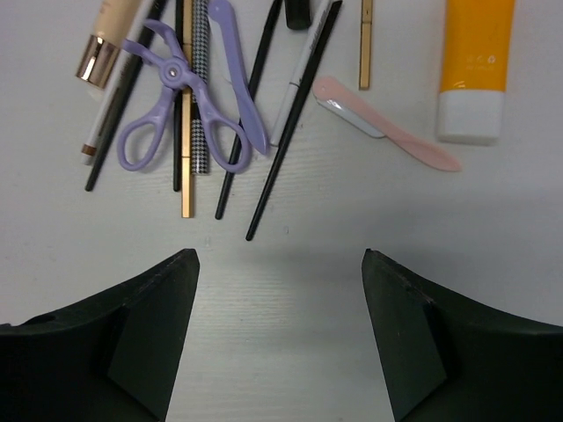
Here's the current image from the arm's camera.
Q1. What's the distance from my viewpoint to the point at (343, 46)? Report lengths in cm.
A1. Approx. 21.8 centimetres.

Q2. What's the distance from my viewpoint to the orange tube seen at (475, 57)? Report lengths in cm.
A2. Approx. 19.5 centimetres.

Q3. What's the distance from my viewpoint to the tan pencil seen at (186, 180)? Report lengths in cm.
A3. Approx. 22.5 centimetres.

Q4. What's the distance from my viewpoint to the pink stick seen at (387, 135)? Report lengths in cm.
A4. Approx. 21.5 centimetres.

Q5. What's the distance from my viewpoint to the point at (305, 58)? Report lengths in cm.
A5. Approx. 21.9 centimetres.

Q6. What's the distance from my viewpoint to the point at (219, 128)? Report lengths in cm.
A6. Approx. 22.7 centimetres.

